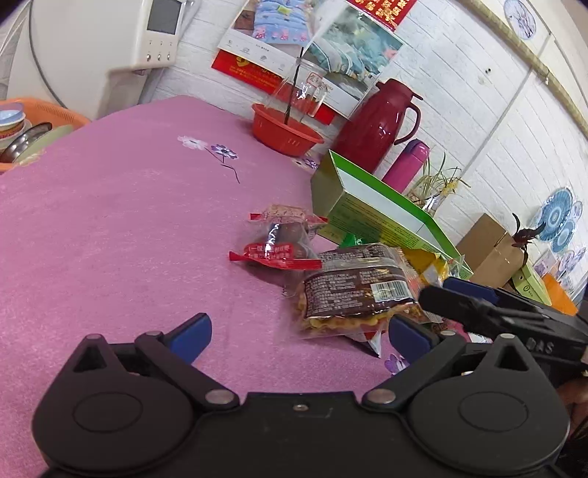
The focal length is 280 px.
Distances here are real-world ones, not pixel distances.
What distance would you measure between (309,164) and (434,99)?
0.451m

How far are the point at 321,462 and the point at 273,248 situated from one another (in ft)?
0.648

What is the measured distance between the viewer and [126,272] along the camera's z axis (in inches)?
6.51

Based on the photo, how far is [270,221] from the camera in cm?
24.3

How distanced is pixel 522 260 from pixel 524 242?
0.393 feet

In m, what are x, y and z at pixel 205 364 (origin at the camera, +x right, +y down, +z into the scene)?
(-0.059, 0.069, 0.151)

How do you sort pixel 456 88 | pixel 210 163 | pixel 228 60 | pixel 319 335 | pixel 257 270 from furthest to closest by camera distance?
pixel 456 88, pixel 228 60, pixel 210 163, pixel 257 270, pixel 319 335

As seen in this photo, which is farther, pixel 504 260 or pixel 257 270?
pixel 504 260

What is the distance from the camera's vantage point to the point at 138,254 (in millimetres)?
182

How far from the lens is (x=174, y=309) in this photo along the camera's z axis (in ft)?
0.553

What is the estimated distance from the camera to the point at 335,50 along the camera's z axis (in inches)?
21.86

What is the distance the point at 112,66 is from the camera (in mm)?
355

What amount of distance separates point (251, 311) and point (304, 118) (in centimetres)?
63.1

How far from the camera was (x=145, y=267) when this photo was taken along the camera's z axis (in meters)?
0.178

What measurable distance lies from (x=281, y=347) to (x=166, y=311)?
0.284 ft

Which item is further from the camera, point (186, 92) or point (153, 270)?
point (186, 92)

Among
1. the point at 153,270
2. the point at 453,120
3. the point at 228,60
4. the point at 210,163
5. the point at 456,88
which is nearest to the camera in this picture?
the point at 153,270

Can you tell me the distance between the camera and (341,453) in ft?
0.138

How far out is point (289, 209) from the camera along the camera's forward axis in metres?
0.254

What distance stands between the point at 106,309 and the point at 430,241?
564 millimetres

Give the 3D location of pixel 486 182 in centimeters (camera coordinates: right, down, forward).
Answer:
(67.9, -25.6, 81.3)

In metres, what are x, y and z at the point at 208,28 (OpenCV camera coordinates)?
(-0.240, -0.580, 0.503)
